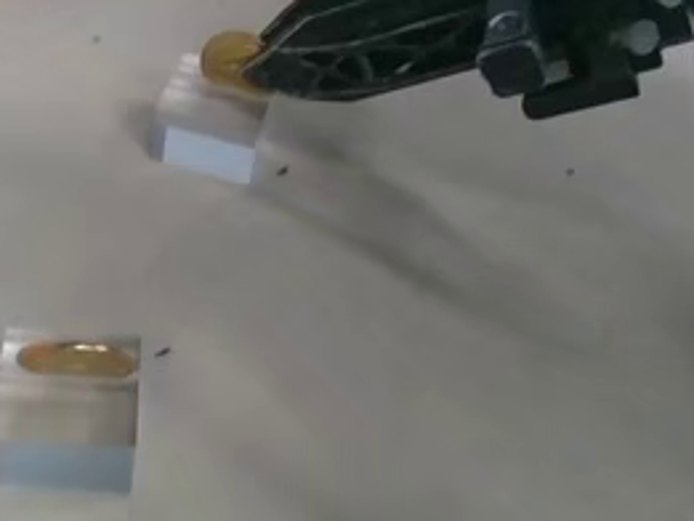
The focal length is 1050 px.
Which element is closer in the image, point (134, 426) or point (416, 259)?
point (134, 426)

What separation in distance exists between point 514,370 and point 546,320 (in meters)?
0.020

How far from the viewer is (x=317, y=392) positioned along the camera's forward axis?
23.7 centimetres

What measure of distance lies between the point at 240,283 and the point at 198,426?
4.4 cm

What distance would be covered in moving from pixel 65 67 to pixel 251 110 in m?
0.061

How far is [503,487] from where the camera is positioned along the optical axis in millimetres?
229

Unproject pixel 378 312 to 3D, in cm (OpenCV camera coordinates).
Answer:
(0.7, 1.3, 25.8)

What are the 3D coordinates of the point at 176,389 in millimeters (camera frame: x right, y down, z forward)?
(-37, 28, 230)

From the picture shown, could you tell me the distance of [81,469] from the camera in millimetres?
207

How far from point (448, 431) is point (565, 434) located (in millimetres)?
27

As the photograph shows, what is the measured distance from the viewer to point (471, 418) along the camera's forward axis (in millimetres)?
240

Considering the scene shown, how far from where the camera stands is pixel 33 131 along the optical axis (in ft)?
0.917

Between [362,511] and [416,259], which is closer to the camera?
[362,511]

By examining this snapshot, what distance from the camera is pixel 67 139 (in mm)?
280

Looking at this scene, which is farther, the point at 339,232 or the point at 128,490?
the point at 339,232

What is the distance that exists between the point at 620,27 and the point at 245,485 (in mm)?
125

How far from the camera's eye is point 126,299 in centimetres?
24.5

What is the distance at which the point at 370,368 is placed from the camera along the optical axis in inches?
9.64

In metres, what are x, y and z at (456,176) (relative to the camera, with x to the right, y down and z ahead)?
(0.030, -0.023, 0.298)

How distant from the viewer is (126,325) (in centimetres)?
23.9

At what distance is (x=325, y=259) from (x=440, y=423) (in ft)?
0.177
